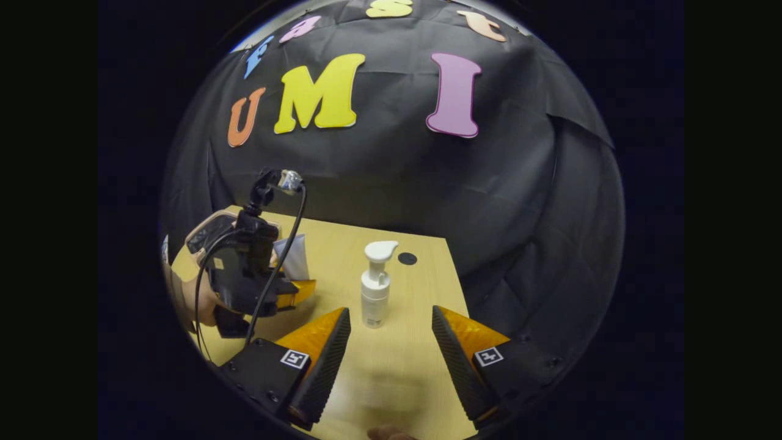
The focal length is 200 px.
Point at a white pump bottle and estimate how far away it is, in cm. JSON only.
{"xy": [375, 286], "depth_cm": 28.7}
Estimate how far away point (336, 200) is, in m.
0.700
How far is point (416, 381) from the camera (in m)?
0.267
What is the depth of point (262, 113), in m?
0.540
